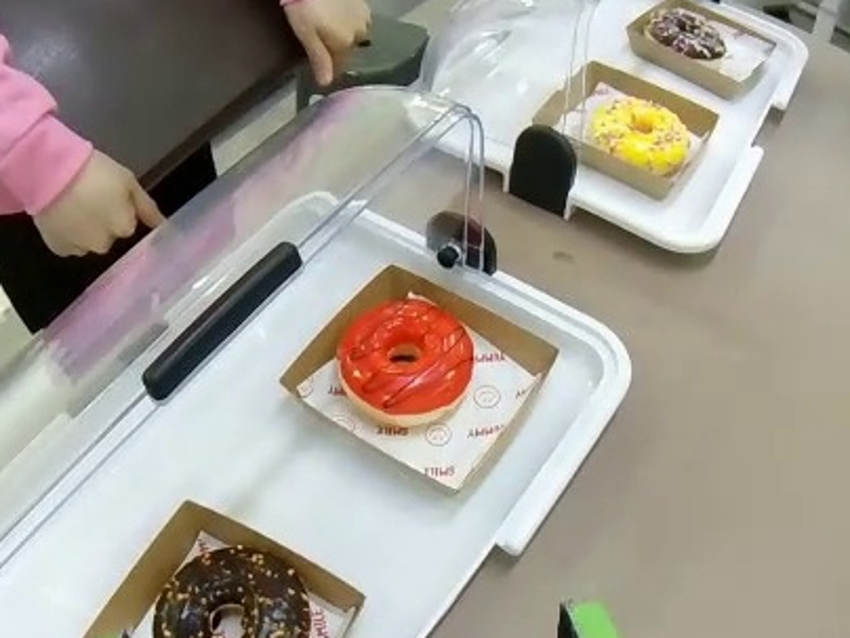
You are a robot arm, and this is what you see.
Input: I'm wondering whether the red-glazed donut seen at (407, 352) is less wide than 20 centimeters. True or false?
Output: True.
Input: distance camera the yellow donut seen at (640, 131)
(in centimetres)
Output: 61.9 centimeters.
